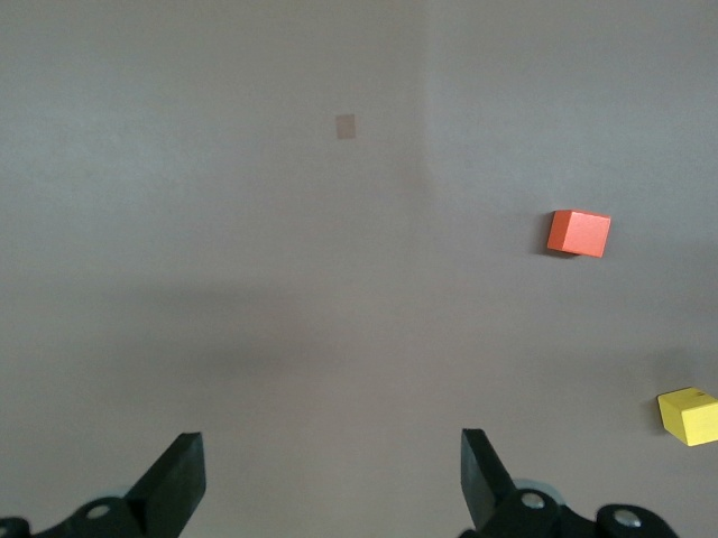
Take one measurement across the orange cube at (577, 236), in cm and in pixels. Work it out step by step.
Actual span ≈ 5.1 cm
Opposite edges: (574, 253), (583, 210)
Span in the image = sqrt((583 - 574)^2 + (253 - 210)^2) = 44 px
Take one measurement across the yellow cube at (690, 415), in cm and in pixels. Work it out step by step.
Actual span ≈ 6.6 cm
Opposite edges: (685, 389), (697, 444)
Span in the image = sqrt((697 - 685)^2 + (444 - 389)^2) = 56 px
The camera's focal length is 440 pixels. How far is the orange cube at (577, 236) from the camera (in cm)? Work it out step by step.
Distance from the camera = focal length * actual span / span in the image = 440 * 5.1 / 44 = 51.0 cm
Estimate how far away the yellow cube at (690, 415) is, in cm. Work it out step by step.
Distance from the camera = focal length * actual span / span in the image = 440 * 6.6 / 56 = 51.9 cm
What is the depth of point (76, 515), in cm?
10.2
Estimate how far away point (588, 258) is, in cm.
55.5
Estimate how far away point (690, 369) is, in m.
0.570
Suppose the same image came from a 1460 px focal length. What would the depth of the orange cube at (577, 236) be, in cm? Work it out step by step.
Distance from the camera = focal length * actual span / span in the image = 1460 * 5.1 / 44 = 169.2 cm
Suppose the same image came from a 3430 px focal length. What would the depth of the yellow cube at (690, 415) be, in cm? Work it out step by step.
Distance from the camera = focal length * actual span / span in the image = 3430 * 6.6 / 56 = 404.2 cm
